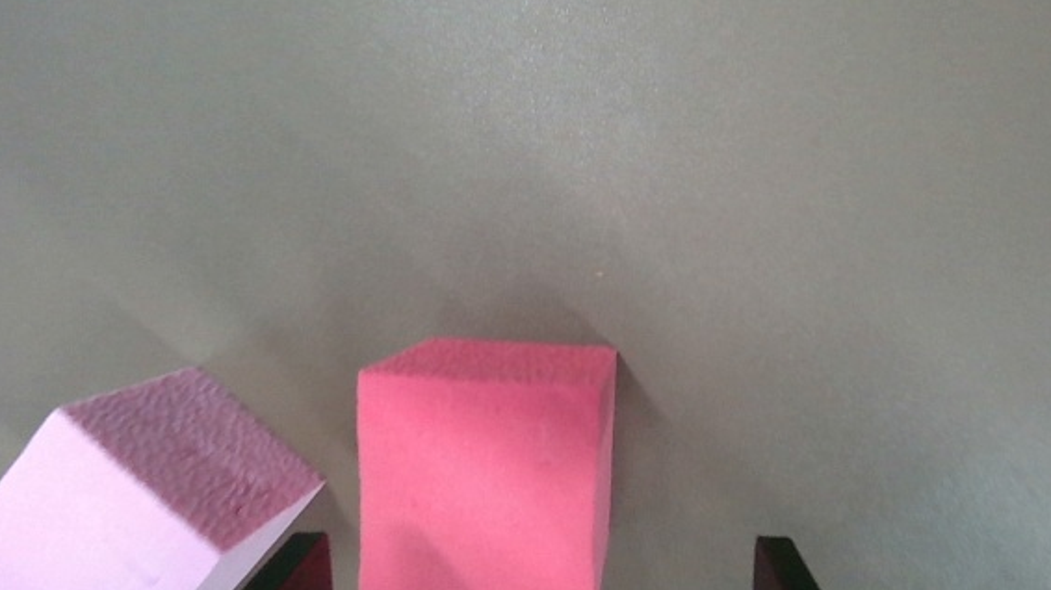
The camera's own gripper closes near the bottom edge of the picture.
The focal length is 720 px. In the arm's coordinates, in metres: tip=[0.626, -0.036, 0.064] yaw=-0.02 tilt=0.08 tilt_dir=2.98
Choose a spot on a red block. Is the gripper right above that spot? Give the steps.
Red block: at (481, 479)
Where the gripper would land: (548, 557)
Error right in the image ≈ -0.015 m
Error up in the image ≈ 0.019 m
Image right, in the arm's axes = (cos(yaw), sin(yaw)) = (cos(-0.02), sin(-0.02)) = (1.000, -0.020)
Image up, in the arm's axes = (-sin(yaw), cos(yaw)) = (0.020, 1.000)
Move = error right × image right + error up × image up = -0.015 × (1.000, -0.020) + 0.019 × (0.020, 1.000) = (-0.015, 0.019) m
Target = tip + move = (0.626, -0.036) + (-0.015, 0.019) = (0.611, -0.017) m
Distance to move = √((-0.015)² + 0.019²) = 0.024 m
Lined up (within 0.02 m)? 0.024 ≥ 0.02, so no
